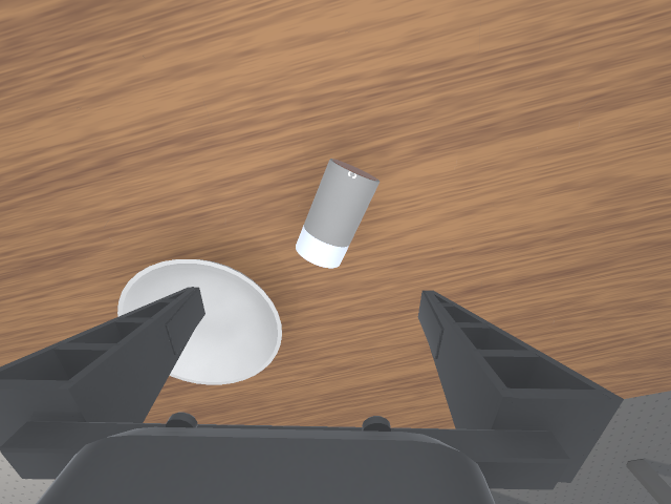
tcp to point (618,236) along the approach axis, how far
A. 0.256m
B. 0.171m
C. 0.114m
C
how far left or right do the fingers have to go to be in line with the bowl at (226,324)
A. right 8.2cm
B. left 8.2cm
B
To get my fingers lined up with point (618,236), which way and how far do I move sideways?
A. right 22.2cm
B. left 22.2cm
A
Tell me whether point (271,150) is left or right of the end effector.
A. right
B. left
B
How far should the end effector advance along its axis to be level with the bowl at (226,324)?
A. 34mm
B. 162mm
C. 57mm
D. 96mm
D
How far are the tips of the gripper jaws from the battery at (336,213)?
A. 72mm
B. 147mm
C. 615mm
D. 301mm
A
